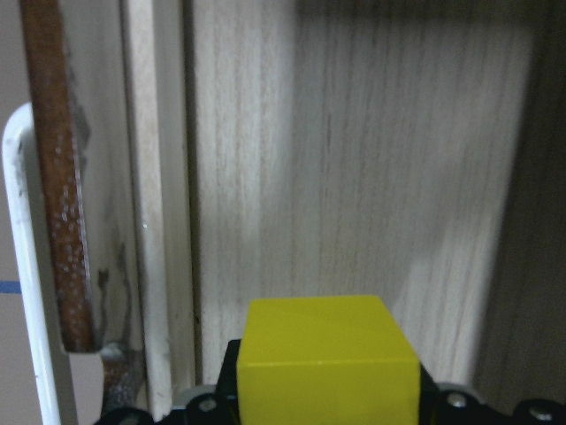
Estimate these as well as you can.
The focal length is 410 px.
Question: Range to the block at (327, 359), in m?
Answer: 0.109 m

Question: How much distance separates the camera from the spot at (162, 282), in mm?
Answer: 135 mm

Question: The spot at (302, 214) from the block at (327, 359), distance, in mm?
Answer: 73 mm

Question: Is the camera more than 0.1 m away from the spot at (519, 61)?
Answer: Yes

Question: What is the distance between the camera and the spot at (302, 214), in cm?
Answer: 17.1 cm

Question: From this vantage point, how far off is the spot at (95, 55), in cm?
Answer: 10.0 cm

